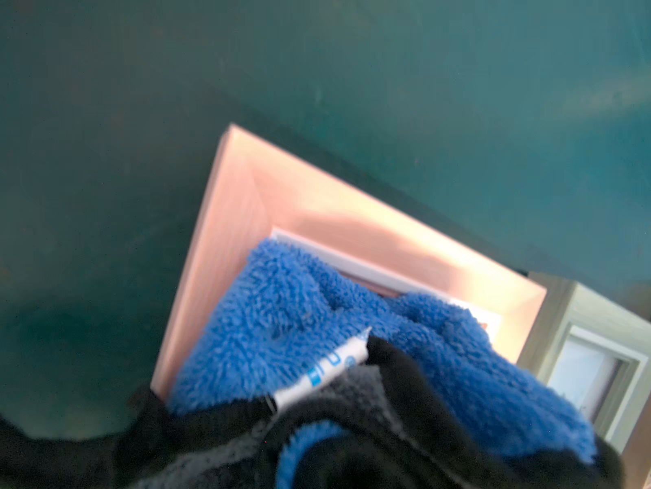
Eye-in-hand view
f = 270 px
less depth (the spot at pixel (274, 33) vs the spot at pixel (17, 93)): The spot at pixel (17, 93).
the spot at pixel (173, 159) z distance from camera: 7 cm.
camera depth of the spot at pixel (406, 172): 11 cm.
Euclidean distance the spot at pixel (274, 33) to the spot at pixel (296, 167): 4 cm.
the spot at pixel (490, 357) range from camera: 8 cm.
